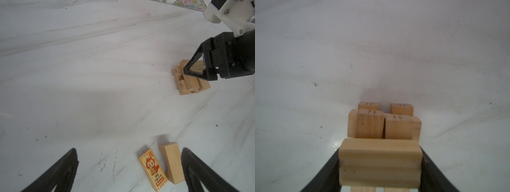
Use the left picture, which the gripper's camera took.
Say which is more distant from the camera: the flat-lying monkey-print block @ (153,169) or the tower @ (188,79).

the tower

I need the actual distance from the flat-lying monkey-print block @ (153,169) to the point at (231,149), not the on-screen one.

about 8.7 inches

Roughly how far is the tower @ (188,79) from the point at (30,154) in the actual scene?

about 13.5 inches

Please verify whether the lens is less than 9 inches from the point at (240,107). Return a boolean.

false

